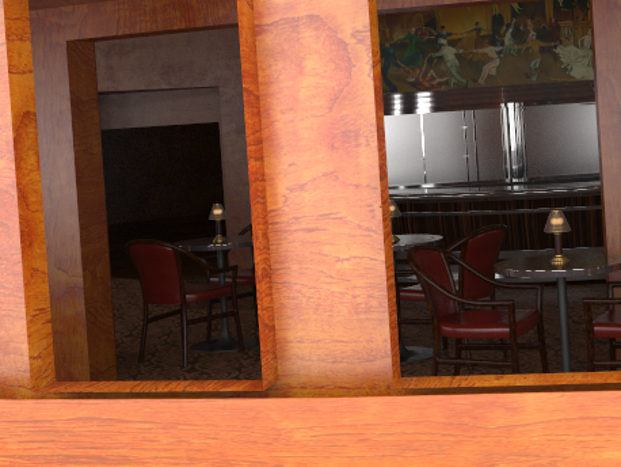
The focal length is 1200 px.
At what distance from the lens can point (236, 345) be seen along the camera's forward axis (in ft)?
27.0

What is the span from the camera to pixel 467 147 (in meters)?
15.8

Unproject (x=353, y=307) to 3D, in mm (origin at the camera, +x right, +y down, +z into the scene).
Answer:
(142, 242, 3986)

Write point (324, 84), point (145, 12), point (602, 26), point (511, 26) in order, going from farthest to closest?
point (511, 26), point (145, 12), point (602, 26), point (324, 84)

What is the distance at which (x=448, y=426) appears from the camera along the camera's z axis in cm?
373

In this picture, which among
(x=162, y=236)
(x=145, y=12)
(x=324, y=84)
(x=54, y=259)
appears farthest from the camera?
(x=162, y=236)

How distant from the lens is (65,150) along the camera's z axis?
7132 millimetres

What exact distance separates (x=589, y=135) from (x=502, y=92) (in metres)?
1.33

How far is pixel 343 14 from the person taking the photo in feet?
12.8

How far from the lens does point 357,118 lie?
3.92 m

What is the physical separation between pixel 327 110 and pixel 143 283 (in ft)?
13.6

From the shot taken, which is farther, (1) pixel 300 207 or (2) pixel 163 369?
(2) pixel 163 369

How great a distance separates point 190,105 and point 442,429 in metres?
12.4

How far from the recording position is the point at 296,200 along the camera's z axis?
400 centimetres

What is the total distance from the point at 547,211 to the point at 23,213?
367 inches

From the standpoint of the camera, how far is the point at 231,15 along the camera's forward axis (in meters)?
6.61

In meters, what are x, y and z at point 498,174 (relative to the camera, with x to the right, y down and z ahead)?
(2.48, -0.78, 15.80)

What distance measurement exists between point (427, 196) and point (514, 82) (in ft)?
10.6

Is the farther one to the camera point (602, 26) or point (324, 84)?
point (602, 26)

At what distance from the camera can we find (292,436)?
3853 millimetres

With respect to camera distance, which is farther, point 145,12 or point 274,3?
point 145,12

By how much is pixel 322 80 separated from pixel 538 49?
12.0 meters

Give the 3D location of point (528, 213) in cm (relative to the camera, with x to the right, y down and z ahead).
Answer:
(234, -21, 1285)
